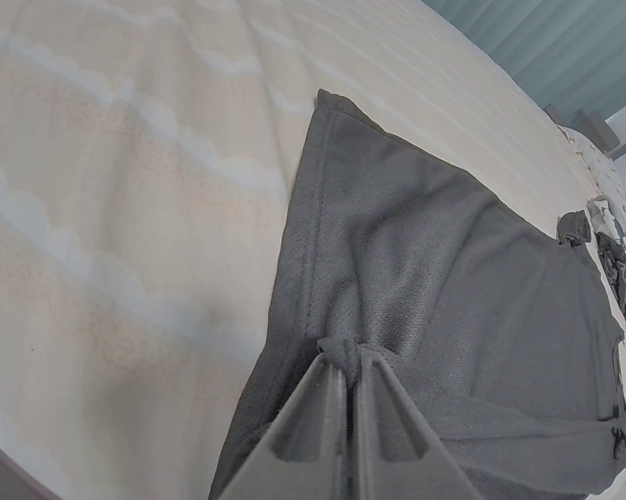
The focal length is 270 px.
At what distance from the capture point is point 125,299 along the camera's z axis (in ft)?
0.311

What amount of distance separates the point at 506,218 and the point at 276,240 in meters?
0.220

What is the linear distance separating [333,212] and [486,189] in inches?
6.62

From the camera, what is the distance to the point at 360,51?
25.8cm

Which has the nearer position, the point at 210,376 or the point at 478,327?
the point at 210,376

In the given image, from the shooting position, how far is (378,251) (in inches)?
5.70

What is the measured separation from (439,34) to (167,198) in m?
0.772

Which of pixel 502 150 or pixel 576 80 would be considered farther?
pixel 576 80

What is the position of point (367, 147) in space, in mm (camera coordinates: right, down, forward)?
(37, -71, 177)

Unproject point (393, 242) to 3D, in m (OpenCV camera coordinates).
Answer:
(0.046, -0.004, 0.150)

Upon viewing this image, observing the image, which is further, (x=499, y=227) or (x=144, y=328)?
(x=499, y=227)

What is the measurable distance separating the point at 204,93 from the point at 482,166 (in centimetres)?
29.6

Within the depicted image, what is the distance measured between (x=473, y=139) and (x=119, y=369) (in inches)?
15.41

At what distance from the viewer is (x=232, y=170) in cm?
13.5

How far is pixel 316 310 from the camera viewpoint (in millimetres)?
121

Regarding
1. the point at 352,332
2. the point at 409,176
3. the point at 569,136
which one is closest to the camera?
the point at 352,332

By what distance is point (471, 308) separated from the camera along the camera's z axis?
159 millimetres

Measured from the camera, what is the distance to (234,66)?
6.34 inches

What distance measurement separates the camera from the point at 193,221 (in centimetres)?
11.8

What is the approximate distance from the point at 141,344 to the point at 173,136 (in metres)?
0.097

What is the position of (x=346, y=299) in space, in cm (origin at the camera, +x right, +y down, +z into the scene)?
(1.5, 2.3, 12.9)

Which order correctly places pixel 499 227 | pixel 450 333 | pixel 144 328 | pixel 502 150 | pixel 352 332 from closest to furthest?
pixel 144 328 < pixel 352 332 < pixel 450 333 < pixel 499 227 < pixel 502 150

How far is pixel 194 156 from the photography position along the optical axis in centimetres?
12.8
